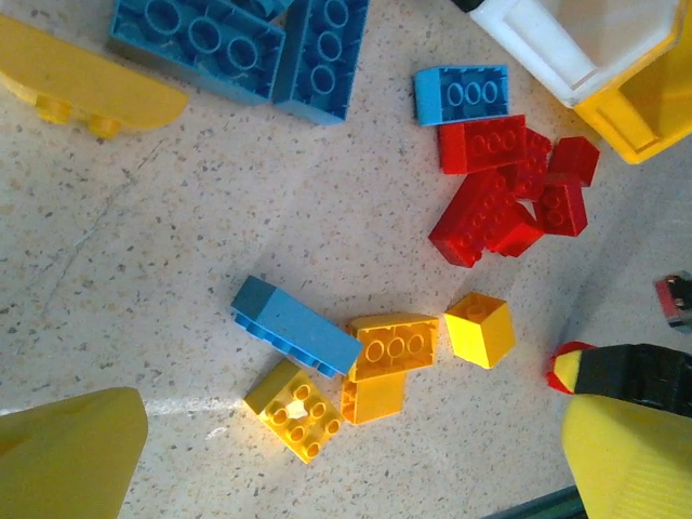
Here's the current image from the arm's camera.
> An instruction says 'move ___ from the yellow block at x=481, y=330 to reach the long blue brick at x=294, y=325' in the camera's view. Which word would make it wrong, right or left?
right
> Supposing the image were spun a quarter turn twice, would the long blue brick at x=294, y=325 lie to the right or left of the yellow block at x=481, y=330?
right
